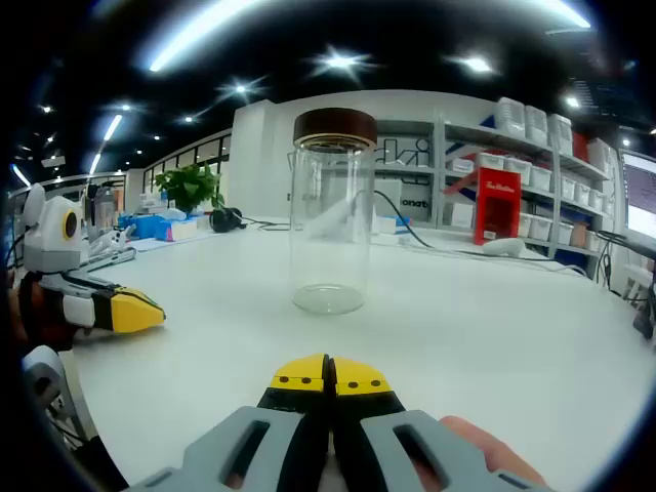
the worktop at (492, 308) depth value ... 19.2 cm
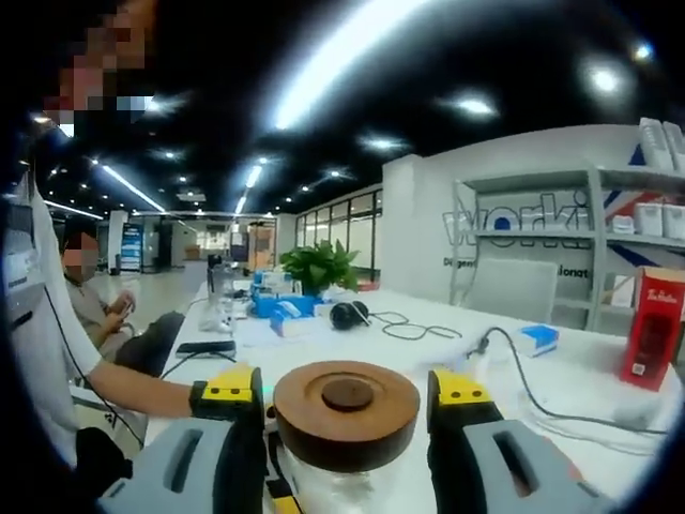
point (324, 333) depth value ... 68.8 cm
